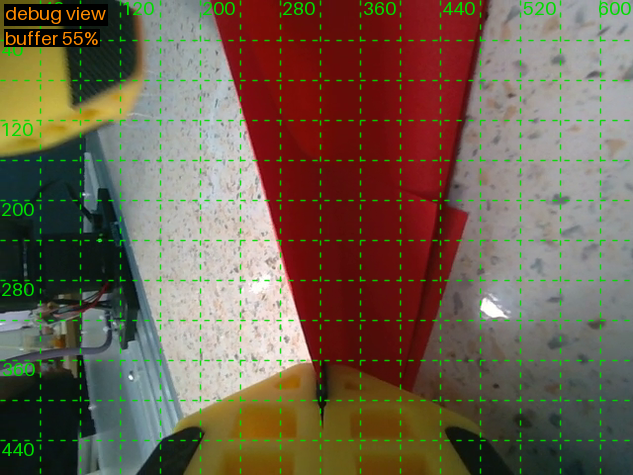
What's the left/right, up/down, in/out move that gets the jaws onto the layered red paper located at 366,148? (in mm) 10 mm to the right / 51 mm up / 25 mm forward.
